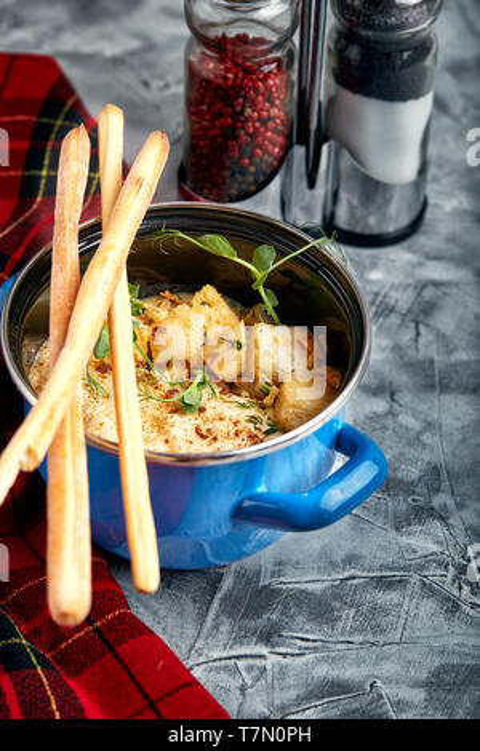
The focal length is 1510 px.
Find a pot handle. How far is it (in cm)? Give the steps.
Pixel: (325, 492)
Edge pixels: (247, 523), (384, 457)
Size in pixels = sqrt((384 - 247)**2 + (523 - 457)**2) = 152 px
Real size ~ 5.6 cm
Depth = focal length * real size / size in pixels = 1510 * 5.6 / 152 = 55.6 cm
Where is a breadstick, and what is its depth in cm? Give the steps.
Pixel: (71, 427)
Edge pixels: (66, 623), (80, 125)
Size in pixels = sqrt((80 - 66)**2 + (623 - 125)**2) = 498 px
Real size ~ 17.1 cm
Depth = focal length * real size / size in pixels = 1510 * 17.1 / 498 = 51.8 cm
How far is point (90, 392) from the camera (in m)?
0.587
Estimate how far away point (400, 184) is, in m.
0.747
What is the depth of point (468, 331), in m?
0.730
